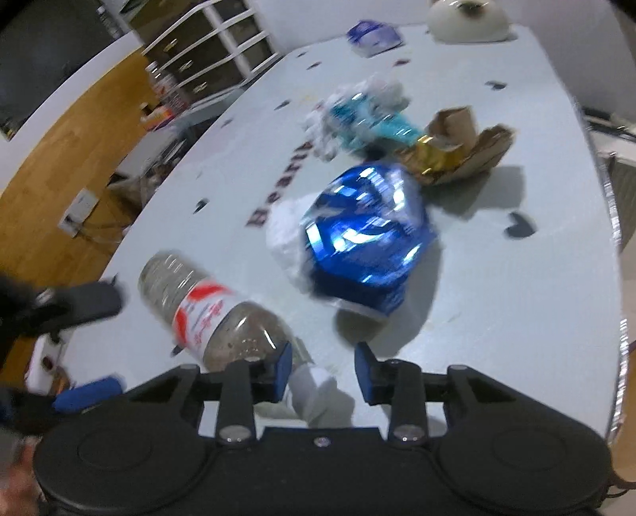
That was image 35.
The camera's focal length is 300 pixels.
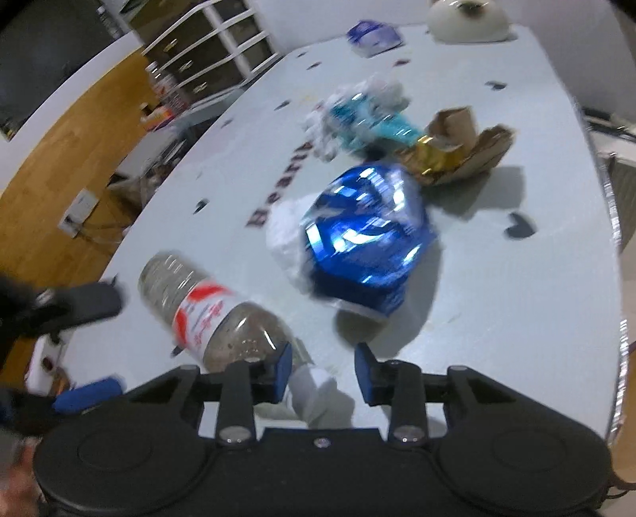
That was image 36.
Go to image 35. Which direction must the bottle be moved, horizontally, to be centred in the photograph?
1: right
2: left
1: right
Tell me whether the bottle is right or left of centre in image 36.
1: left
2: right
1: left
